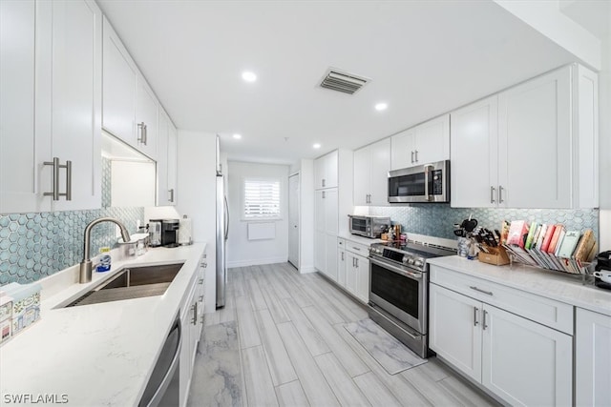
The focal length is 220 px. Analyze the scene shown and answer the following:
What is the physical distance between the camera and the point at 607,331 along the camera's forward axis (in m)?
1.13

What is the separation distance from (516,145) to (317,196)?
10.3 feet

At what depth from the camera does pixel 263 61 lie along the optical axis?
147 cm

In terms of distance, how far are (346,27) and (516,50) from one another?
1.06 metres

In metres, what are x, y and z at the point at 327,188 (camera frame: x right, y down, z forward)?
(0.41, -0.28, 4.07)

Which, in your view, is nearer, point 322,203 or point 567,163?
point 567,163

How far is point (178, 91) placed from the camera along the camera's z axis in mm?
1878

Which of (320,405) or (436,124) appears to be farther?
(436,124)

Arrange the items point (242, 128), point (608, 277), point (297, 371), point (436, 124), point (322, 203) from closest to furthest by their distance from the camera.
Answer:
point (608, 277), point (297, 371), point (436, 124), point (242, 128), point (322, 203)

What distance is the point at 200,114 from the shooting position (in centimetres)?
237

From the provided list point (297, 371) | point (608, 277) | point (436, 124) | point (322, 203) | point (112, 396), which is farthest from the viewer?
point (322, 203)

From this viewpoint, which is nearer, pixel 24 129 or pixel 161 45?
pixel 24 129

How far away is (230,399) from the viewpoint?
163 centimetres

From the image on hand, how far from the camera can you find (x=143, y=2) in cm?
105

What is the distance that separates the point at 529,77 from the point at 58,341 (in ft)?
9.95

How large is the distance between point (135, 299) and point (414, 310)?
2.26 meters

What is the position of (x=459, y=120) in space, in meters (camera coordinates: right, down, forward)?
(1.47, -0.79, 2.12)

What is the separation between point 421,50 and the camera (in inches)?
53.2

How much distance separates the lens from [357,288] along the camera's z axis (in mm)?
3143

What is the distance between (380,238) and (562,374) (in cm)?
202

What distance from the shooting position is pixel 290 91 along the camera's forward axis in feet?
6.07

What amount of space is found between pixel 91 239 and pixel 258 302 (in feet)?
7.06

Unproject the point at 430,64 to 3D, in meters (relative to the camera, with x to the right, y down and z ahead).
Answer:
(0.83, -0.93, 1.49)
